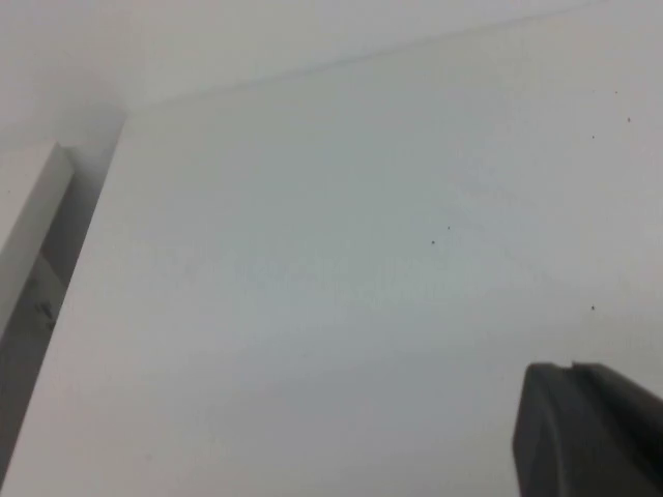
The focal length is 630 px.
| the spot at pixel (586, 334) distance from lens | 284 mm |
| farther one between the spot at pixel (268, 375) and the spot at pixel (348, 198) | The spot at pixel (348, 198) |
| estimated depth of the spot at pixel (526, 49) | 490 mm |
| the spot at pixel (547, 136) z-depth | 401 mm |
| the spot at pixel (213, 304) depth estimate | 361 mm |
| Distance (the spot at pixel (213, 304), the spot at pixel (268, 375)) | 69 mm |
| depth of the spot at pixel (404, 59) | 530 mm |
